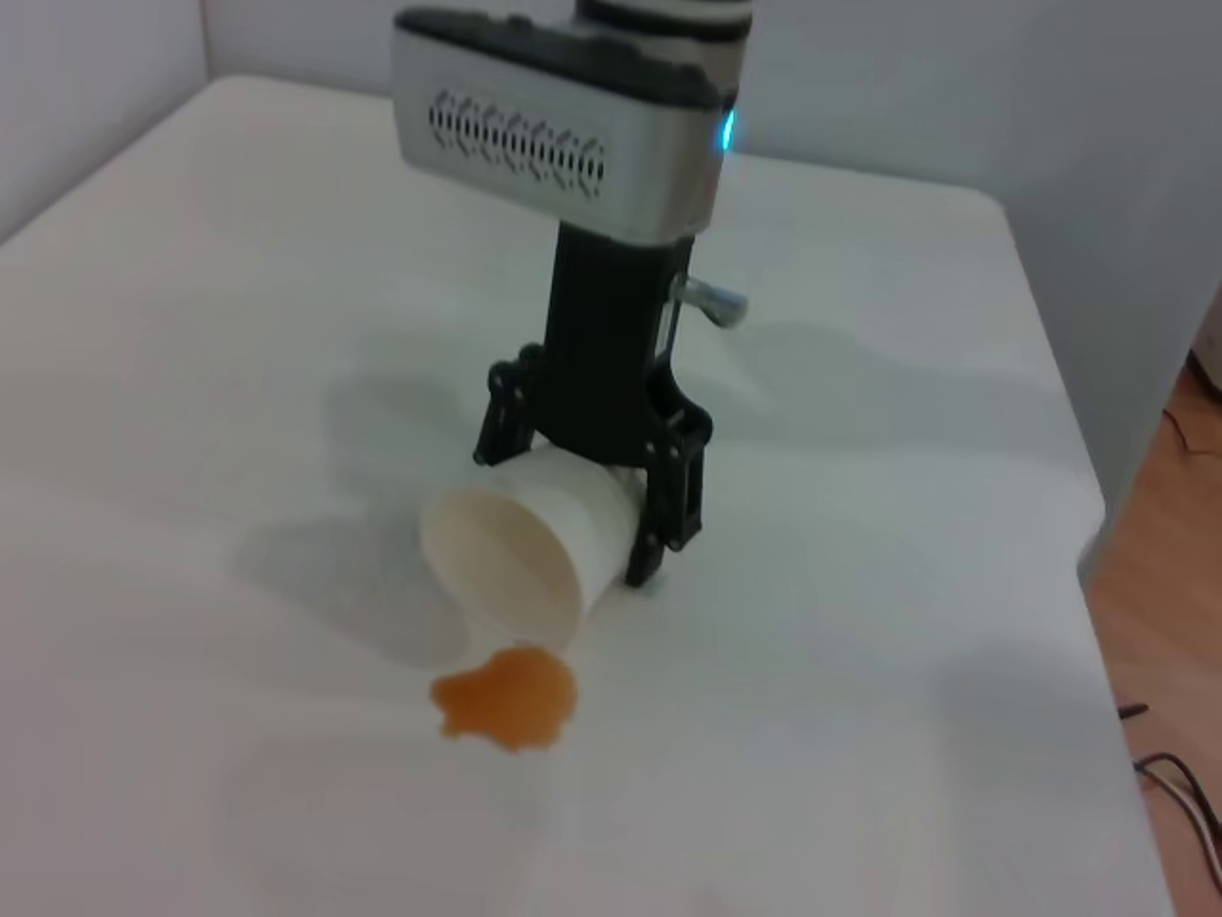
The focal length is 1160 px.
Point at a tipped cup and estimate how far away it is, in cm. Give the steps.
Location: (518, 551)
Opposite edges: (469, 613), (582, 459)
Apparent size = √((582 − 469)² + (613 − 459)²) = 191 px
Real size ≈ 7.4 cm
Depth = focal length × real size / apparent size = 1160 × 7.4 / 191 = 44.9 cm
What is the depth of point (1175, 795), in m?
1.513
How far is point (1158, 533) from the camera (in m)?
1.966
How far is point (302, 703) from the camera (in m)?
0.412
